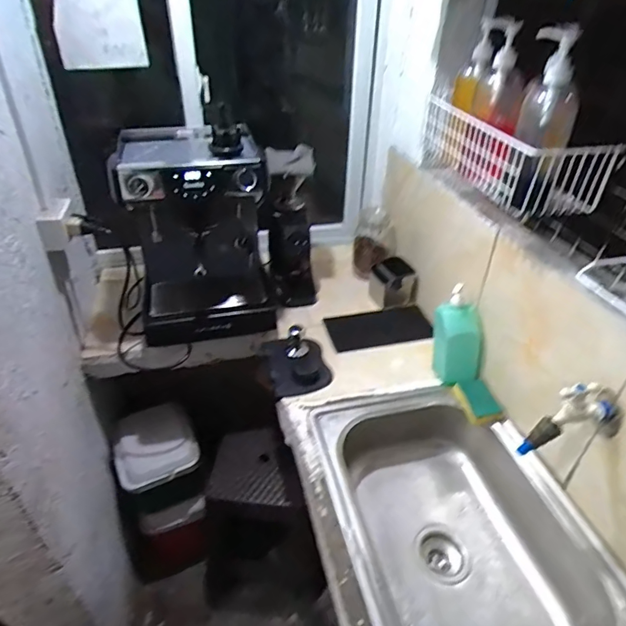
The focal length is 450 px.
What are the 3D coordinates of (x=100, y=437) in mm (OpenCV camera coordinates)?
(-587, 344, 1253)

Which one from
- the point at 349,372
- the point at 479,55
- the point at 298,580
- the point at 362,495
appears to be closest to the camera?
the point at 479,55

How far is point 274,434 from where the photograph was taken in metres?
1.319

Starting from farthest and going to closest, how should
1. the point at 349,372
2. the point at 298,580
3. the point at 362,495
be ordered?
1. the point at 298,580
2. the point at 349,372
3. the point at 362,495

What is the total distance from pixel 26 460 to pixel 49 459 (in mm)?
116

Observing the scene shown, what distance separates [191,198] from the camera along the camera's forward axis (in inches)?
40.12

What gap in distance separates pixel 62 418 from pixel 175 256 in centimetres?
45.0

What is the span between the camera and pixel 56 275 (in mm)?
1042

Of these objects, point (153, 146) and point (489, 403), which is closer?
point (489, 403)

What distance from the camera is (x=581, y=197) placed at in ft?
2.581

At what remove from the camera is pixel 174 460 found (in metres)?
1.278

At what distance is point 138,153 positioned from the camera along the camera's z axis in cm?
113.8

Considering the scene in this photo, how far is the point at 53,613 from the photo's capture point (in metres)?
0.896

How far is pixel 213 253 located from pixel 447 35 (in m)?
0.771

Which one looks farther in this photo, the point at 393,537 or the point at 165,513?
the point at 165,513

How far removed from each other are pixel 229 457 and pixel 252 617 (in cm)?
51.3

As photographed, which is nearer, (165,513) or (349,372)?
(349,372)

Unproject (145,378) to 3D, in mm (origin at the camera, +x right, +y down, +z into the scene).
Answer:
(-453, 178, 1229)

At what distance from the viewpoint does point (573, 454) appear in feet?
2.702

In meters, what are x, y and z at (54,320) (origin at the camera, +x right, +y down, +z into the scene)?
(-0.583, 0.017, 1.023)

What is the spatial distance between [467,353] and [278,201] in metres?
0.656

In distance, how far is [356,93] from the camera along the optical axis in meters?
1.380

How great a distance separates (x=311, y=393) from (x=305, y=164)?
24.73 inches
